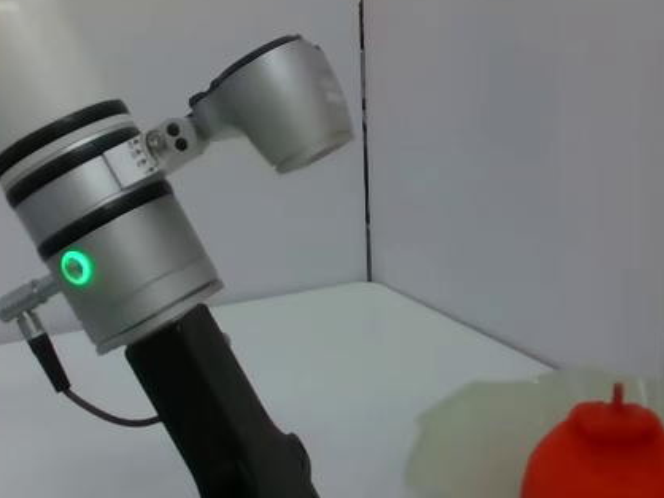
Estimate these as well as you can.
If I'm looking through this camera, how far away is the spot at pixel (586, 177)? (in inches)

26.5 in

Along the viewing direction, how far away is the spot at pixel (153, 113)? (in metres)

0.866 m

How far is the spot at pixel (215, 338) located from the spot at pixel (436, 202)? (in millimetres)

528 mm

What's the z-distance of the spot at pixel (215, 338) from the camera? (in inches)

13.7 in

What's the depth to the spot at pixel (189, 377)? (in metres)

0.335 m

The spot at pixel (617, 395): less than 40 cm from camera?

no

